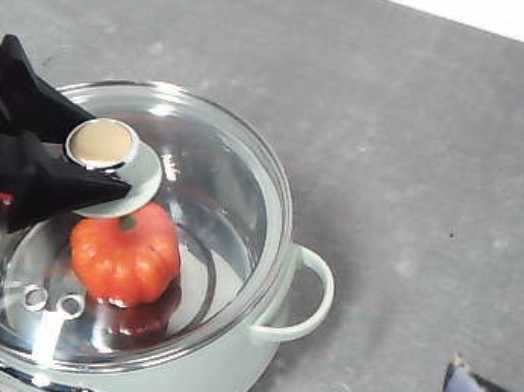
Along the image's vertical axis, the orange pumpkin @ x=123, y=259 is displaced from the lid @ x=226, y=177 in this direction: down.
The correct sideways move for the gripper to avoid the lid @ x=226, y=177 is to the left.
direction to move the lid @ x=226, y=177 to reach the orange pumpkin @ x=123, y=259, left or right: left
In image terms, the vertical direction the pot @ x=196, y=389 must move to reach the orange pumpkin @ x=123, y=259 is up.
